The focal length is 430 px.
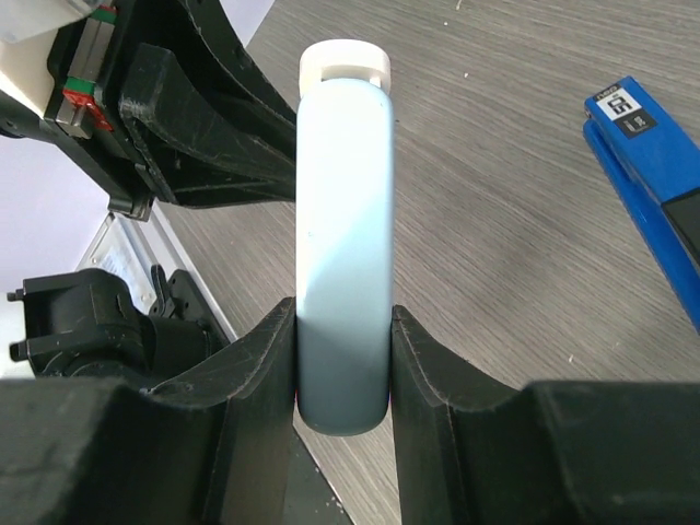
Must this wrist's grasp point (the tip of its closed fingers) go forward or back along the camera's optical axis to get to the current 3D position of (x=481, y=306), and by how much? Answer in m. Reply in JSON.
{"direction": "forward", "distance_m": 0.116}

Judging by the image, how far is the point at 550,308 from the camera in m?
0.242

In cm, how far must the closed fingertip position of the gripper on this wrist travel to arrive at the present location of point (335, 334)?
2.9

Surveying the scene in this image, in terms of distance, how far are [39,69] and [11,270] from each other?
0.581m

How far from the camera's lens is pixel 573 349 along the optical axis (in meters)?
0.230

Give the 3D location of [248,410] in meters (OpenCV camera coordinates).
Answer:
(-0.018, 0.026, 0.075)

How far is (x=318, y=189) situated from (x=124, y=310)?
25.6cm

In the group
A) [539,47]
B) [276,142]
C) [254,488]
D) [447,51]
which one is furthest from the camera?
[447,51]

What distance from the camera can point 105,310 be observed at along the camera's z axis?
30.2 cm

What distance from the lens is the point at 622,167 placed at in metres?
0.212

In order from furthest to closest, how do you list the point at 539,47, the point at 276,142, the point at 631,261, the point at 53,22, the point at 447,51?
the point at 447,51 > the point at 539,47 > the point at 631,261 > the point at 276,142 > the point at 53,22

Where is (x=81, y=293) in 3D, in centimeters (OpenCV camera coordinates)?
(-19.3, 2.3, 30.3)

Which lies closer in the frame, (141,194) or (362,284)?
(362,284)

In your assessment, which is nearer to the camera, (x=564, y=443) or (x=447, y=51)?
(x=564, y=443)

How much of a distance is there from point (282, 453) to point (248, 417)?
44 millimetres

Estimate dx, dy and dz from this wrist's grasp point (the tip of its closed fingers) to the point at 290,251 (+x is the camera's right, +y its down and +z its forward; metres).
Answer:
(-0.051, -0.028, 0.225)

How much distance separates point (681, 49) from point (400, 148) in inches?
6.92

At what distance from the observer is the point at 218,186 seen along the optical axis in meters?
0.198

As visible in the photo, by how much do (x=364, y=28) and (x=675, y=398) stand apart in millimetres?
416

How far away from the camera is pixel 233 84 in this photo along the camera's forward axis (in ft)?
0.537

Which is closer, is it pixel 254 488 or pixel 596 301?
pixel 254 488

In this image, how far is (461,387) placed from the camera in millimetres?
77

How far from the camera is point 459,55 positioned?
319 mm

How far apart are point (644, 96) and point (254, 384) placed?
0.743 ft

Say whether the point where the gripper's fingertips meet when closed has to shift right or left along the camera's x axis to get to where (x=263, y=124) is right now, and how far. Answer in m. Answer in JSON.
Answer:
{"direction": "left", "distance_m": 0.035}

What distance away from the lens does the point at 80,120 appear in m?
0.120

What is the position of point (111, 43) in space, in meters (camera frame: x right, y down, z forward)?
(-0.067, -0.061, 0.118)
